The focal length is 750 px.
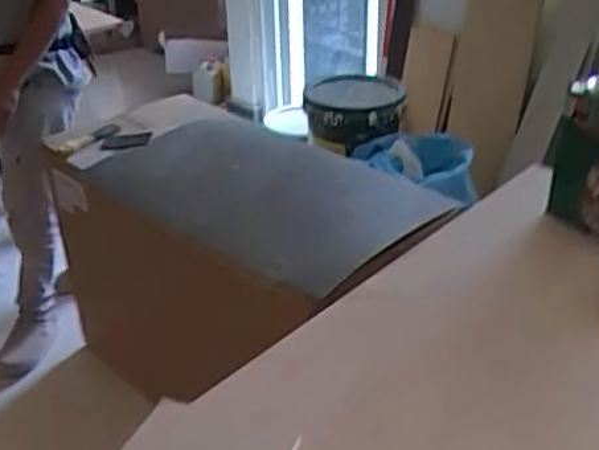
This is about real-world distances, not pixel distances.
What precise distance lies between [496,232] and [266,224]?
0.588 m

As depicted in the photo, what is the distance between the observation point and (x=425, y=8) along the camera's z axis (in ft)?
8.830

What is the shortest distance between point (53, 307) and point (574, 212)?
1.675 metres

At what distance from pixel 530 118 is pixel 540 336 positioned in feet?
5.542

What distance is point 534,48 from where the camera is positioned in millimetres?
2456

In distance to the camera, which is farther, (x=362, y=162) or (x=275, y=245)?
(x=362, y=162)

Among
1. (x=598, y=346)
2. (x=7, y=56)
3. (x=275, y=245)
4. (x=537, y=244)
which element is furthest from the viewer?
(x=7, y=56)

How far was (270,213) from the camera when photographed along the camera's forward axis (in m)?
1.582

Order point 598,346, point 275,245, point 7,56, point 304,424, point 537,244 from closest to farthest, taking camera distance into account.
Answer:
point 304,424, point 598,346, point 537,244, point 275,245, point 7,56

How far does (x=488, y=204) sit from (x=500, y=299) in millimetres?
238

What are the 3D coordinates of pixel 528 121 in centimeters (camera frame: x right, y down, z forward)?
(77.6, -35.2, 252.4)

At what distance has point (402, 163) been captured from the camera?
202.9 centimetres

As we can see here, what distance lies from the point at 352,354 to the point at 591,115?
55.2 centimetres

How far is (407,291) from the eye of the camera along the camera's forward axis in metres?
1.053

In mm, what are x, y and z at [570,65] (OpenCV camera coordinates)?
(860, -506, 2354)

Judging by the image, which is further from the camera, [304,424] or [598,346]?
[598,346]

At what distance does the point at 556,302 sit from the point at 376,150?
1.051 meters

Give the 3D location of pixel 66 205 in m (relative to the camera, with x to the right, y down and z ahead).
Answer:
(-0.619, -0.051, 2.034)

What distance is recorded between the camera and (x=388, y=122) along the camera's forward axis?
2.118 metres

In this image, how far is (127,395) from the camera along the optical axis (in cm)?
200.1

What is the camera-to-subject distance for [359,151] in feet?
6.646

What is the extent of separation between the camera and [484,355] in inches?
37.83
